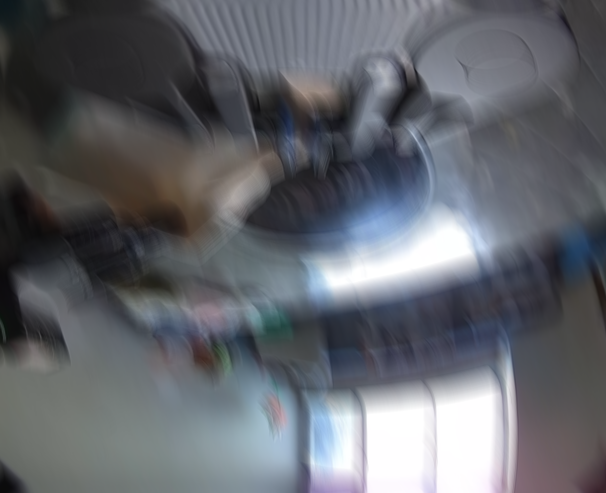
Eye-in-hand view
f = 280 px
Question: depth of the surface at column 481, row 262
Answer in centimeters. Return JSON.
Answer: {"result_cm": 47.0}

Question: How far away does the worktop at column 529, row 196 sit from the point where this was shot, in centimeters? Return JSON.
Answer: {"result_cm": 29.0}

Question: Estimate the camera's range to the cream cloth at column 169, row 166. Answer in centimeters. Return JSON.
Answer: {"result_cm": 20.2}

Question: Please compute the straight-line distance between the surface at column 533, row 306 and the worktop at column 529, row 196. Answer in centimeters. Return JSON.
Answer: {"result_cm": 150.6}

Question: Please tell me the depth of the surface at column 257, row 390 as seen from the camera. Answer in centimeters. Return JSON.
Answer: {"result_cm": 227.0}

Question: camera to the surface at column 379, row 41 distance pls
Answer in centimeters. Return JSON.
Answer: {"result_cm": 4.7}

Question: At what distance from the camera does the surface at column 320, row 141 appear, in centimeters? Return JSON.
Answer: {"result_cm": 11.1}

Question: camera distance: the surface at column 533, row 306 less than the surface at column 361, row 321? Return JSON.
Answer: {"result": true}

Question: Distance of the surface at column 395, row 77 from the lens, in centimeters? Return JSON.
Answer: {"result_cm": 6.0}

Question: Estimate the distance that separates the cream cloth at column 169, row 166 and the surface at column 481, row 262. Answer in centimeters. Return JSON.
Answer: {"result_cm": 54.6}

